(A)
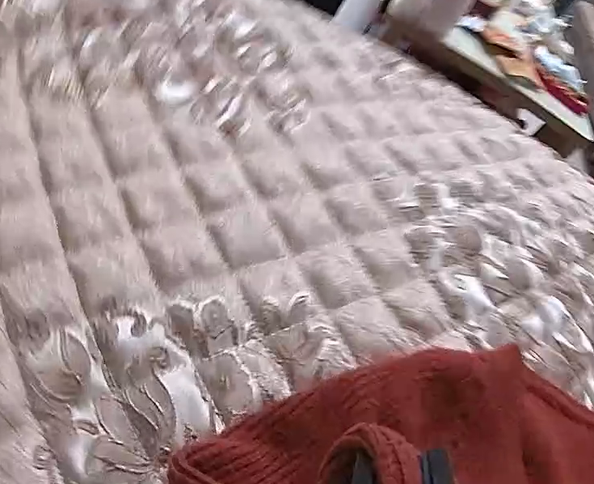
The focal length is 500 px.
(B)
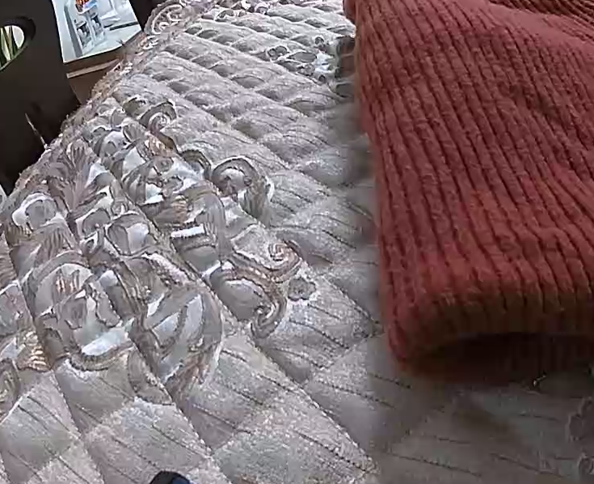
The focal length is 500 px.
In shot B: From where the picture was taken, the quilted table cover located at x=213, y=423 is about 13 cm away.
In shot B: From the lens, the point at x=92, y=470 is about 12 cm away.
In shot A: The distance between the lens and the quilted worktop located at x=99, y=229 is 19 cm.
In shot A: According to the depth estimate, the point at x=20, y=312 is 16 cm from the camera.
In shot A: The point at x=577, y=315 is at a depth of 27 cm.
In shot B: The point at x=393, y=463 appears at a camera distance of 11 cm.
